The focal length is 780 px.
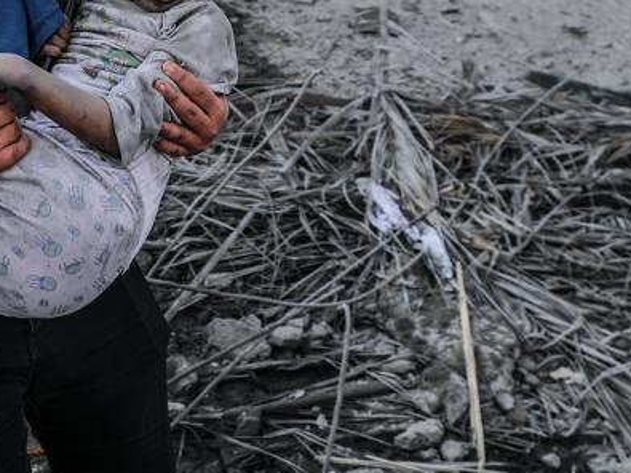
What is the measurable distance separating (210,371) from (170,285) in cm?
50

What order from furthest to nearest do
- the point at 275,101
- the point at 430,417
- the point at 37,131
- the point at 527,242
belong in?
the point at 275,101 > the point at 527,242 > the point at 430,417 > the point at 37,131

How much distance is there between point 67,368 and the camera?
148 centimetres

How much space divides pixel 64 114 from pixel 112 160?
0.51 ft

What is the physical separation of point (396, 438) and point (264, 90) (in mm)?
2575

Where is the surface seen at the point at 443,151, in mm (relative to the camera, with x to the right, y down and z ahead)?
(646, -461, 4222)

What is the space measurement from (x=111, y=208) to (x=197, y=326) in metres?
1.80

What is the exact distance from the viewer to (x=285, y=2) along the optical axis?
622cm

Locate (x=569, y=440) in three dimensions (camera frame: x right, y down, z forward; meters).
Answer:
(0.79, 0.63, 2.83)

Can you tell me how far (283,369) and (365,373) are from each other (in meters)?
0.29

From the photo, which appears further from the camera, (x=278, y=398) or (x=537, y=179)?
(x=537, y=179)

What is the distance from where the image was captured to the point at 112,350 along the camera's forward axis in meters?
1.55

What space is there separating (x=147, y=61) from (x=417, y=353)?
74.6 inches

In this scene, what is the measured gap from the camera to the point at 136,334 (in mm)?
1606

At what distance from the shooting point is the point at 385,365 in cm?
303

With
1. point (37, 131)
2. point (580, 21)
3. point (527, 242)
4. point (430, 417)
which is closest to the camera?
point (37, 131)

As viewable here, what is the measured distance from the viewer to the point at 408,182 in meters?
3.88

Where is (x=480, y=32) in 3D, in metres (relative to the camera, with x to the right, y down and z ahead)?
(1.18, -1.50, 5.81)

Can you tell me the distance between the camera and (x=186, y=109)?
1.51 m

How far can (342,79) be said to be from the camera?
16.5 ft

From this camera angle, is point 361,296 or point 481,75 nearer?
point 361,296

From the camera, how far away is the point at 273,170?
4.01 m

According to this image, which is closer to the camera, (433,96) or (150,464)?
(150,464)
